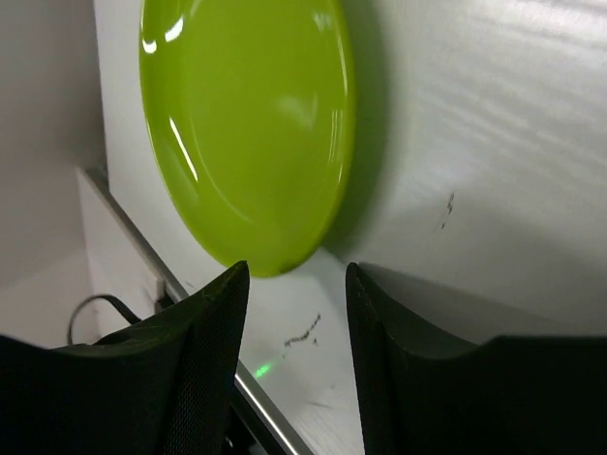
The estimated depth of the spot at pixel (161, 102) from the camera is 20.9cm.
Of the spot at pixel (196, 254) and the spot at pixel (31, 180), the shallower in depth is the spot at pixel (196, 254).
The camera sees the spot at pixel (274, 296) at a depth of 19.7cm.
Out of the spot at pixel (223, 246) and the spot at pixel (421, 37), the one further from the camera is the spot at pixel (223, 246).
Straight-line distance, the spot at pixel (282, 419) to the spot at pixel (161, 102): 19.5cm.
The range from the camera to the spot at pixel (282, 419) is 22.5cm.
